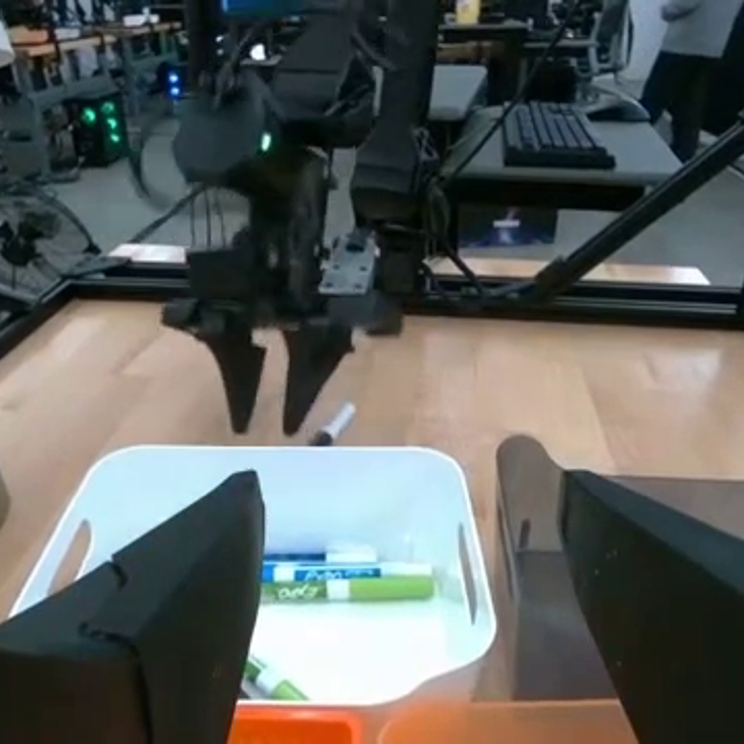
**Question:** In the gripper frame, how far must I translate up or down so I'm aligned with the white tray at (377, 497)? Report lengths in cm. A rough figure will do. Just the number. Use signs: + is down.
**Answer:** 13

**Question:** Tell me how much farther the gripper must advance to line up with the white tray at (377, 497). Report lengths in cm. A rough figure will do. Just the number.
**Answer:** 23

